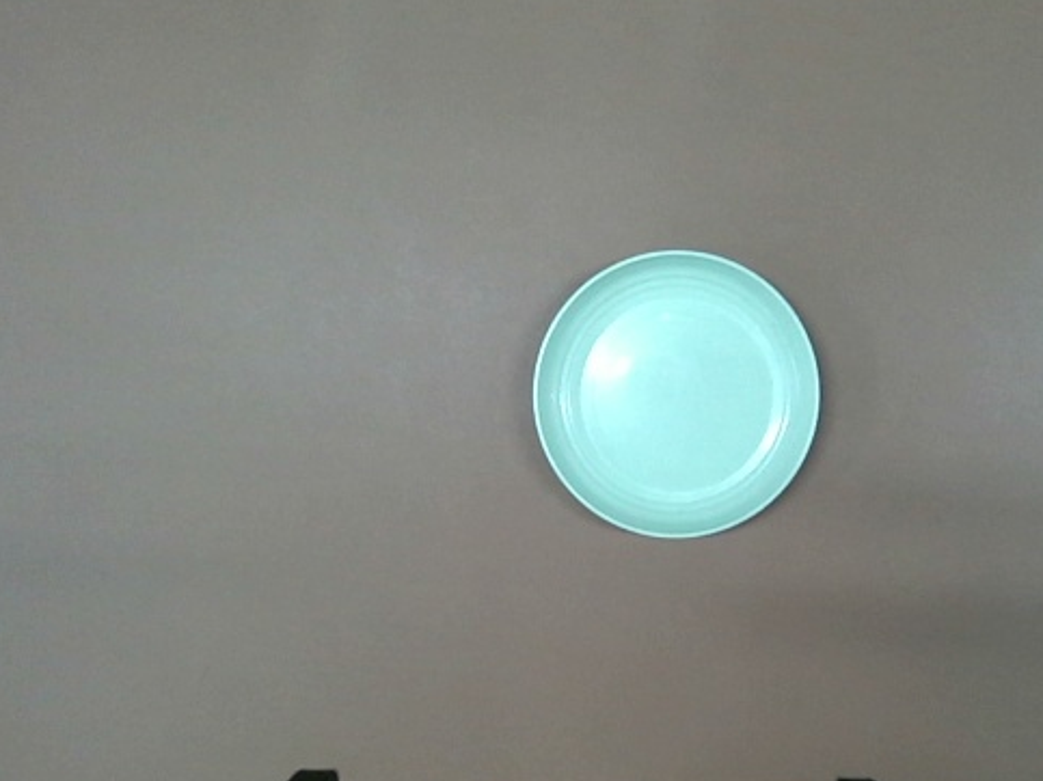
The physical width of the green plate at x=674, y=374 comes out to 19.8 centimeters.
